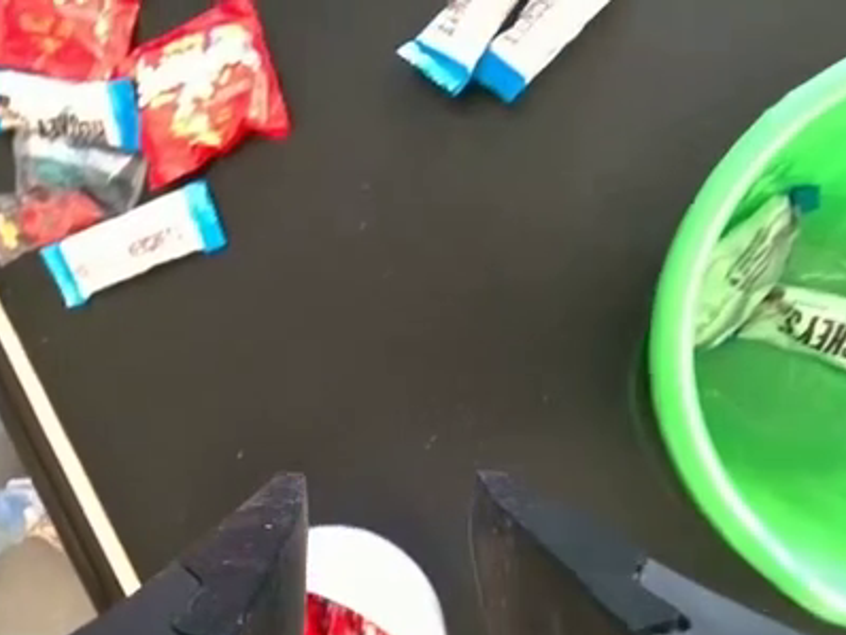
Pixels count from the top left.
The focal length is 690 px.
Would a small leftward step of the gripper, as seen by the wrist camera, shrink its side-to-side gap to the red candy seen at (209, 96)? yes
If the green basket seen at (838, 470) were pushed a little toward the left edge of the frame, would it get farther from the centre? no
